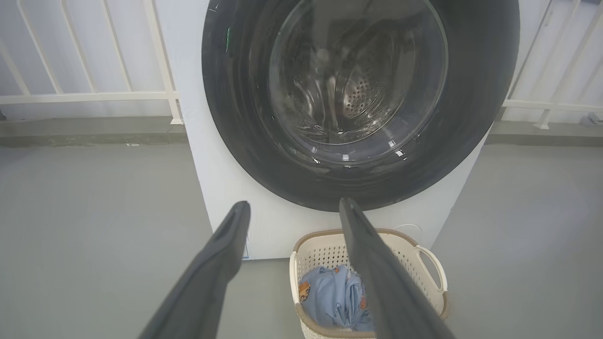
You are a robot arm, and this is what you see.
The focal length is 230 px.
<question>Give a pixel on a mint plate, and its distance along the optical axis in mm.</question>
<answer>This image doesn't seem to have a mint plate in it.</answer>
